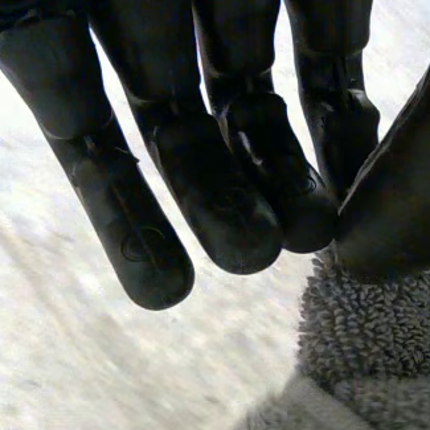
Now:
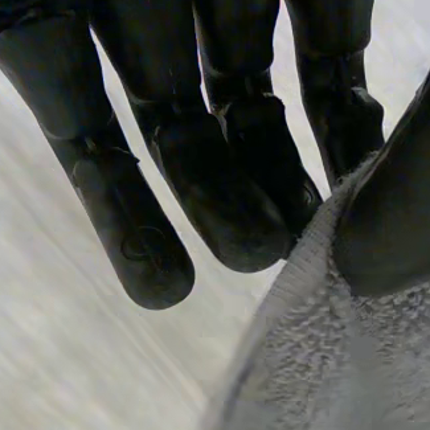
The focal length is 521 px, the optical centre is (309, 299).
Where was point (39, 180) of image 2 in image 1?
out of view
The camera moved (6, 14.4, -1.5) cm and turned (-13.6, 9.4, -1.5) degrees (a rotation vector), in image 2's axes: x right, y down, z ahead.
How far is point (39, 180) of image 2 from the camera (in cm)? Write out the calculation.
Match in image 1: out of view, so can't triangulate
Estimated depth ≈ 56.3 cm
